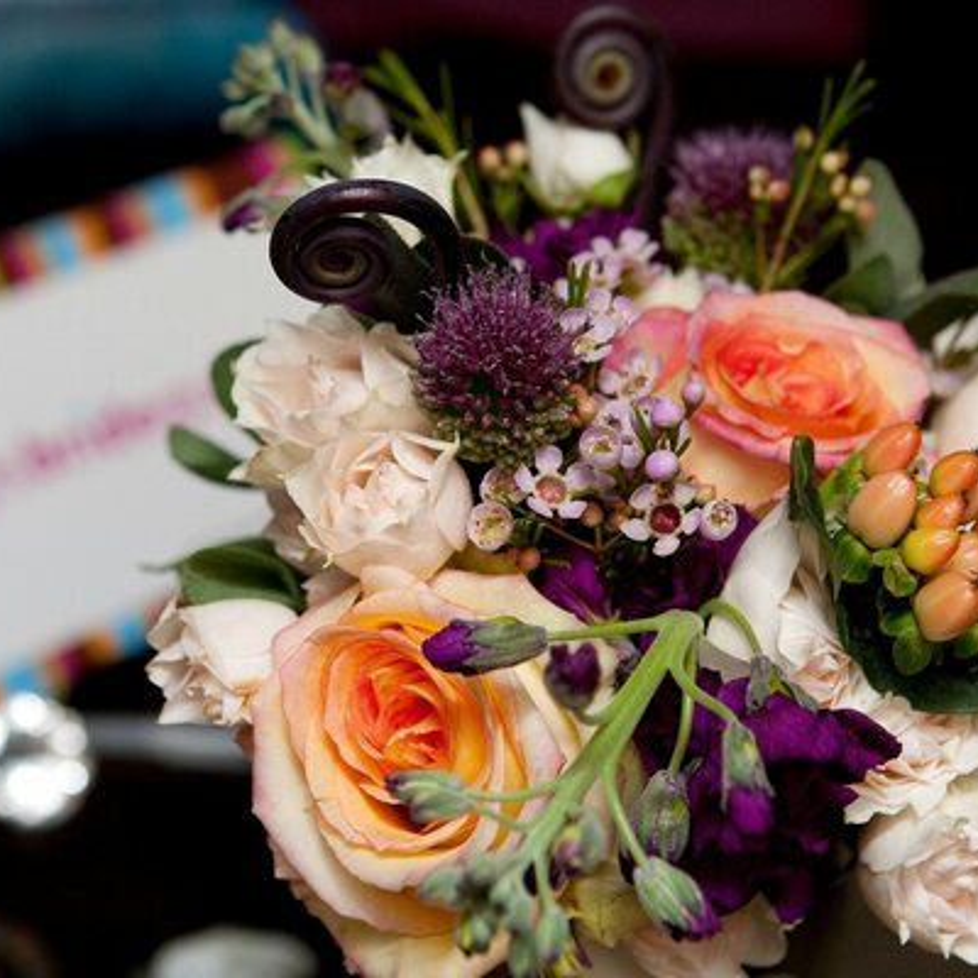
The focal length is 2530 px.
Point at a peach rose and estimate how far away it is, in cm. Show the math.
Position in the image: (800, 375)
Edge pixels: (693, 358), (927, 392)
Size in pixels = √((927 − 693)² + (392 − 358)²) = 236 px
True size ≈ 4.6 cm
Distance from the camera = focal length × true size / size in pixels = 2530 × 4.6 / 236 = 49.3 cm
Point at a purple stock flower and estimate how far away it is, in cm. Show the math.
Position in the image: (761, 817)
Edge pixels: (746, 680), (786, 922)
Size in pixels = √((786 − 746)² + (922 − 680)²) = 245 px
True size ≈ 4.3 cm
Distance from the camera = focal length × true size / size in pixels = 2530 × 4.3 / 245 = 44.4 cm
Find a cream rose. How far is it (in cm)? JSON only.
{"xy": [957, 876], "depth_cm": 47.1}
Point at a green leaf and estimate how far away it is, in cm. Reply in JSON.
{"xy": [947, 673], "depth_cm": 47.2}
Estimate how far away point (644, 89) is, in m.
0.55
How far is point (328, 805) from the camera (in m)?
0.46
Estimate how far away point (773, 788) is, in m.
0.44
